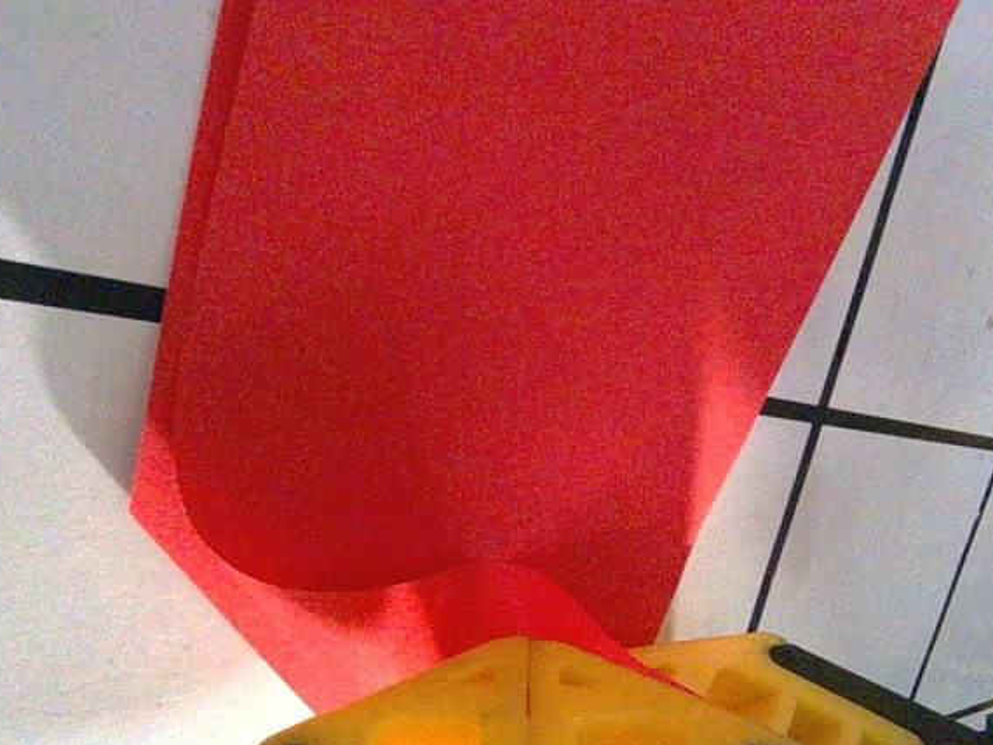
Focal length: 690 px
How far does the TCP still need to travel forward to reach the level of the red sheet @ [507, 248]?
Approximately 2.8 cm.

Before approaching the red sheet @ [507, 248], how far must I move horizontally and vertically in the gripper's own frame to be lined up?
0.2 cm left, 5.1 cm up.

